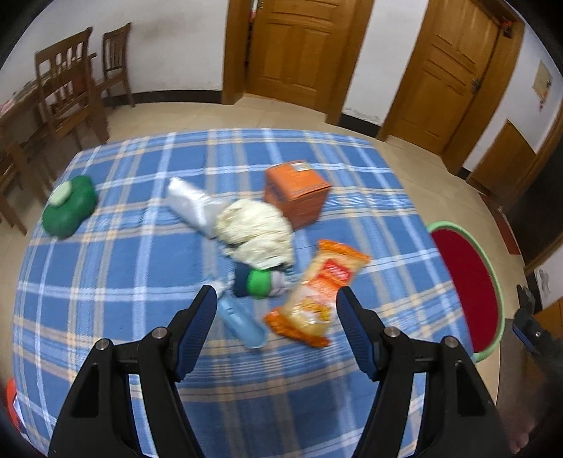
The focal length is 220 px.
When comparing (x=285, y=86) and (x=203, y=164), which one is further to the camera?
(x=285, y=86)

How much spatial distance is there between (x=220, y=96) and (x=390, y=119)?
55.43 inches

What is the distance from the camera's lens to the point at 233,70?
132.6 cm

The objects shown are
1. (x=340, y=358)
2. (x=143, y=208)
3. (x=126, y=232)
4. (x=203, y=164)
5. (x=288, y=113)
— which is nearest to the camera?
(x=340, y=358)

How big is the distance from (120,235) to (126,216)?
0.025m

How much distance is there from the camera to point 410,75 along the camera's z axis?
3.453 feet

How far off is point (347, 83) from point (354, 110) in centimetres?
23.9

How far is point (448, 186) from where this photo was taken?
139.1cm

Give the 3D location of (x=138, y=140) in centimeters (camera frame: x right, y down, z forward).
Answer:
(-23.1, -15.1, 27.7)

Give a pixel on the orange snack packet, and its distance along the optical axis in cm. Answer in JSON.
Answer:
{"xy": [318, 294], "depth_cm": 15.6}

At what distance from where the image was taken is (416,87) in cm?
124.9

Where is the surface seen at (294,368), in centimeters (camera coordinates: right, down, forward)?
(1.2, 10.2, 14.1)

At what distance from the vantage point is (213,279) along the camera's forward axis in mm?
174

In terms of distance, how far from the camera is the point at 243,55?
52.77 inches

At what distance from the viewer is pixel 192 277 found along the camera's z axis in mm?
172

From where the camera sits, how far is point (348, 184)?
267 mm

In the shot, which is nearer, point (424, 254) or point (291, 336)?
point (291, 336)

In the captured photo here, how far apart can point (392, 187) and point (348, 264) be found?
17.9cm
